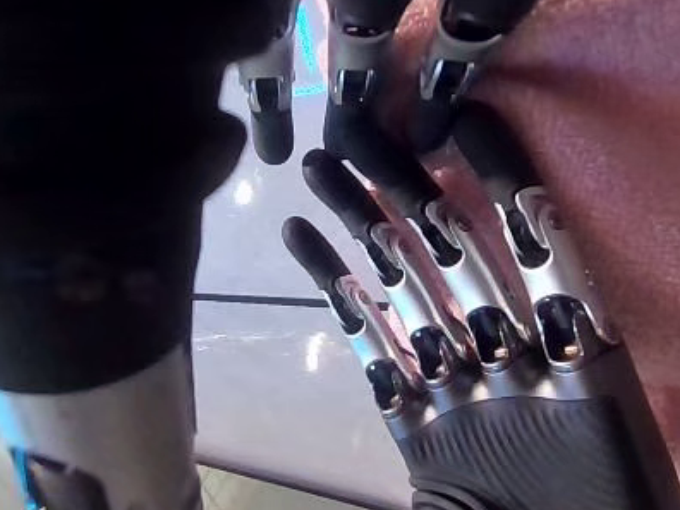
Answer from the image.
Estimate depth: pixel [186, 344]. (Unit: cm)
~6.2 centimetres.
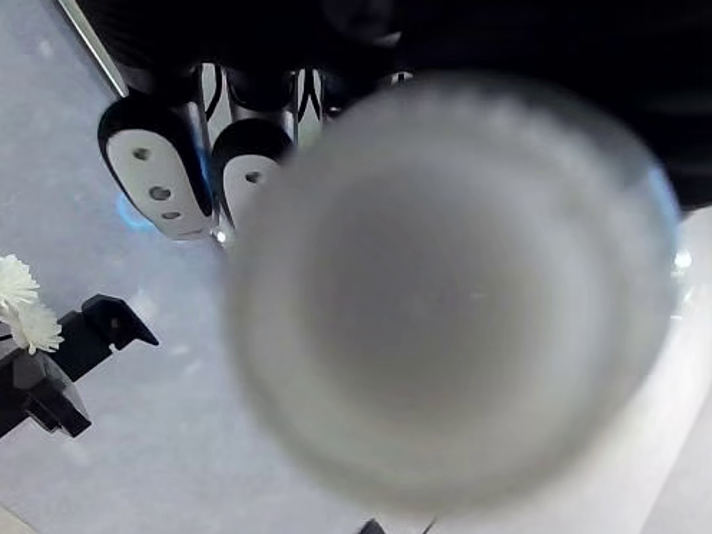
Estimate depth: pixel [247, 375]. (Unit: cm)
~10.6 centimetres.
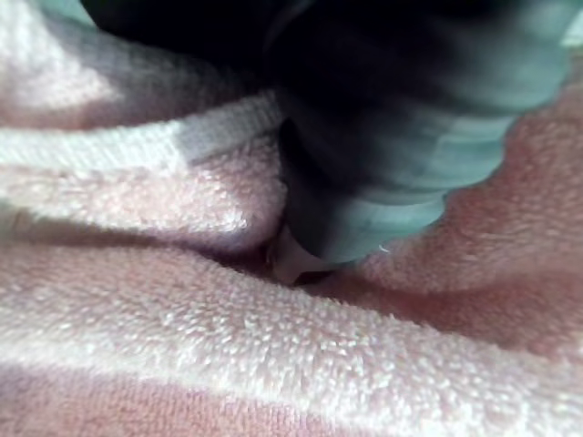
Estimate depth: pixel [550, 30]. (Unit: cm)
~4.3 centimetres.
